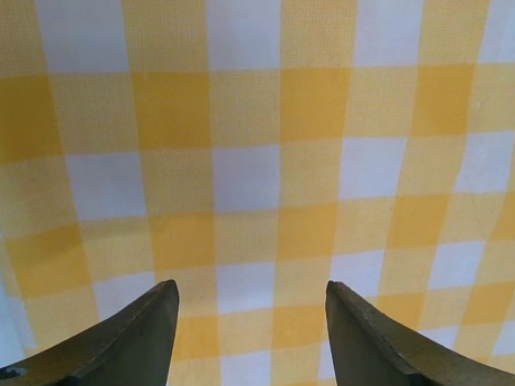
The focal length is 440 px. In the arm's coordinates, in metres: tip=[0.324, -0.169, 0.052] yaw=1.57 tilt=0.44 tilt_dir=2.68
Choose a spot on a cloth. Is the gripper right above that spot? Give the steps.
Cloth: pixel (250, 135)
Spot straight below the gripper: (234, 244)
Gap right in the picture ≈ 0.007 m
Gap up in the picture ≈ 0.045 m
Picture right, in the arm's axes = (cos(yaw), sin(yaw)) = (cos(1.57), sin(1.57)) = (0.001, 1.000)
Picture up, in the arm's axes = (-sin(yaw), cos(yaw)) = (-1.000, 0.001)
Move = gap right × picture right + gap up × picture up = 0.007 × (0.001, 1.000) + 0.045 × (-1.000, 0.001) = (-0.045, 0.007) m
New position = tip + move = (0.324, -0.169) + (-0.045, 0.007) = (0.279, -0.162) m
Length of the move = √((-0.045)² + 0.007²) = 0.046 m
Lined up (within 0.02 m)? 0.046 ≥ 0.02, so no
